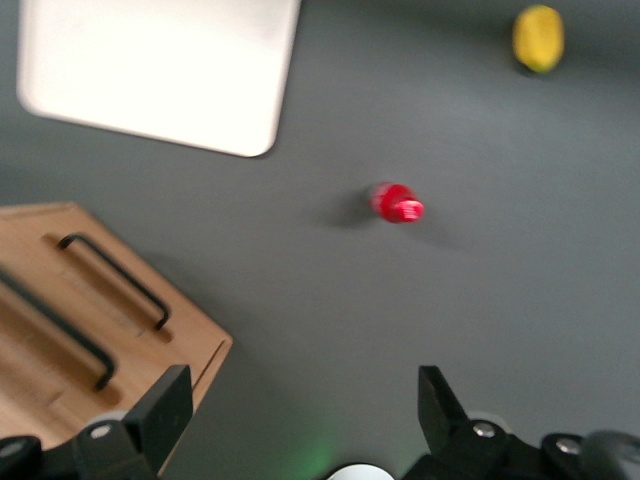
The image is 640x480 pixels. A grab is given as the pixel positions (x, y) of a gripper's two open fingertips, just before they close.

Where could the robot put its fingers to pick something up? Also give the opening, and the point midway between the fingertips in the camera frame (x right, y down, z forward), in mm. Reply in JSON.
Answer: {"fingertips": [[379, 218], [427, 191]], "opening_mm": 69, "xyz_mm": [100, -45, 490]}

